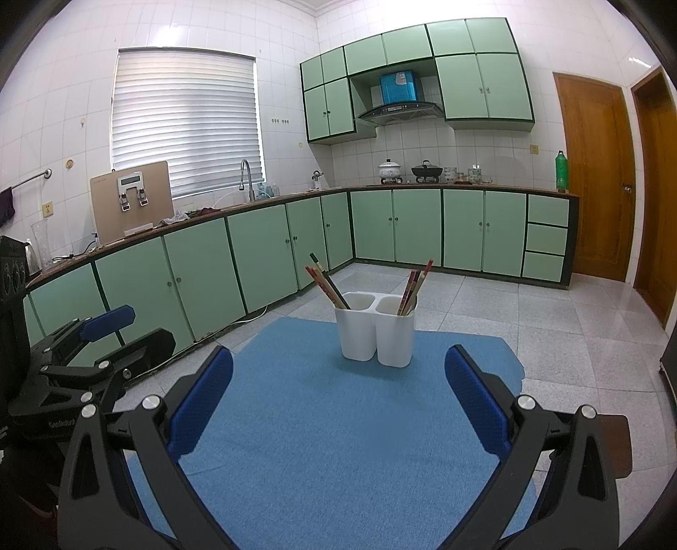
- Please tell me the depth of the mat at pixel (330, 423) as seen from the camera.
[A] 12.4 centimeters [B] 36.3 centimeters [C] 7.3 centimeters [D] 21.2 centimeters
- B
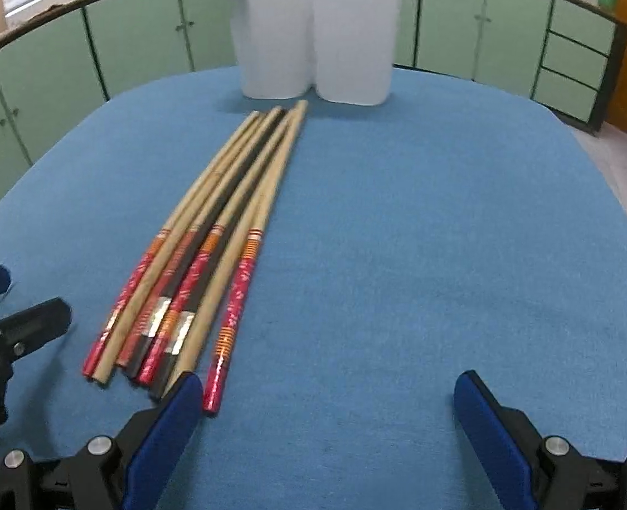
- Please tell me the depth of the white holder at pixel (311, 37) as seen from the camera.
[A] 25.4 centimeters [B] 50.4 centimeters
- A
